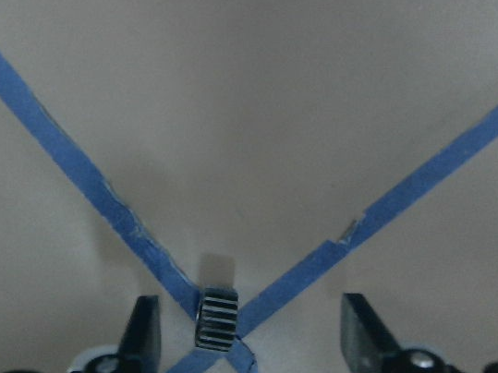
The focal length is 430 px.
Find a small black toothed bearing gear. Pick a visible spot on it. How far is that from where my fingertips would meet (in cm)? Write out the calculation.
Where the fingertips would meet: pixel (249, 314), depth ≈ 16.0 cm
Small black toothed bearing gear: pixel (218, 306), depth ≈ 15.5 cm
Ahead = object depth - fingertip depth = 15.5 - 16.0 = -0.5 cm
Right of the fingertips ≈ -1.1 cm
Down from the fingertips ≈ -0.5 cm
Distance = √(ahead² + right² + down²) = √((-0.5)² + (-1.1)² + (-0.5)²) = 1.3 cm
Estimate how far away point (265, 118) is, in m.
0.156
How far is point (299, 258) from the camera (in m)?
0.163
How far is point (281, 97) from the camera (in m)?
0.155
